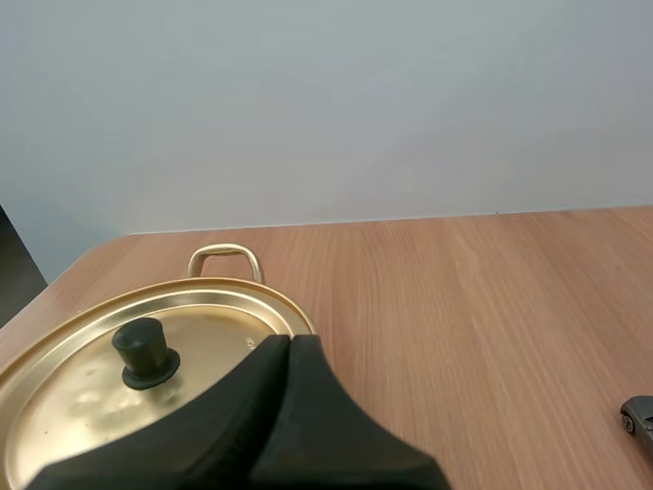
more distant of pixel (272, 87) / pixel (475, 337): pixel (272, 87)
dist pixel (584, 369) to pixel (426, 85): 0.291 m
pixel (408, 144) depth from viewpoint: 0.456 m
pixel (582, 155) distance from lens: 0.443 m
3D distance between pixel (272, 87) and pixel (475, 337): 0.309 m
